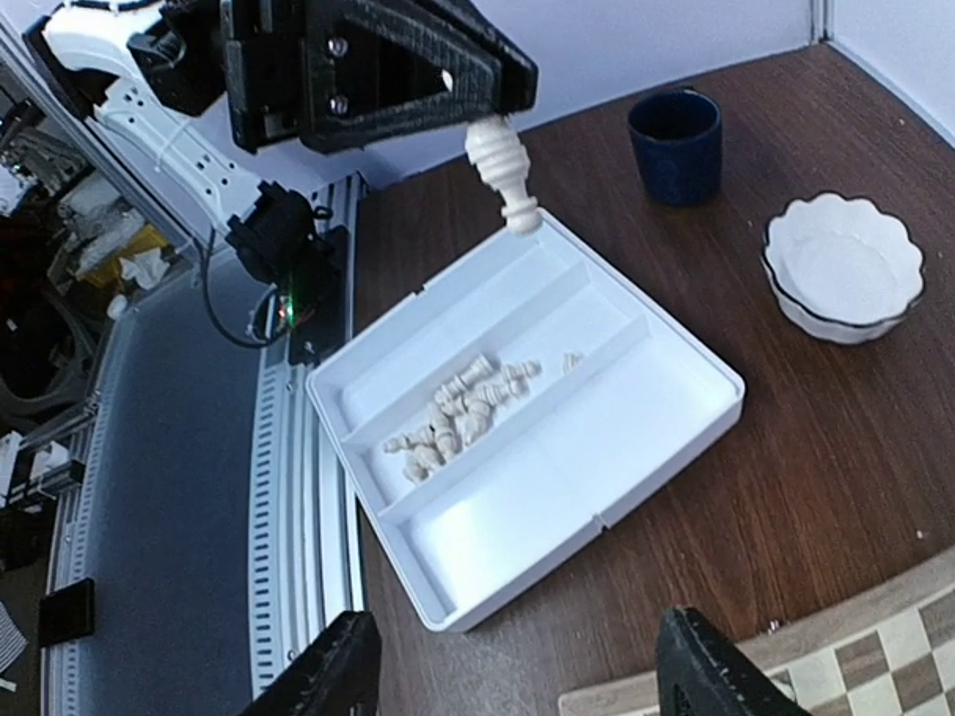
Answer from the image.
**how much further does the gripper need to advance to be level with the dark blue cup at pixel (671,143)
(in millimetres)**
397 millimetres

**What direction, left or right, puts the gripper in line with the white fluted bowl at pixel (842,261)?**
right

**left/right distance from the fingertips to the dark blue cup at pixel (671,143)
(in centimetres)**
right by 13.5 centimetres

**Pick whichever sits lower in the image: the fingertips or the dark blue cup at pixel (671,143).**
the fingertips

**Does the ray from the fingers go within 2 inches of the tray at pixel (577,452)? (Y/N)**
N

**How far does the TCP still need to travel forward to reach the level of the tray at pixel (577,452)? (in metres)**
0.270 metres

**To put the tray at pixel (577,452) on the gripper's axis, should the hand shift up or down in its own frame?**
down

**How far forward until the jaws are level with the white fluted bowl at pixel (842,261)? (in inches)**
13.0 inches

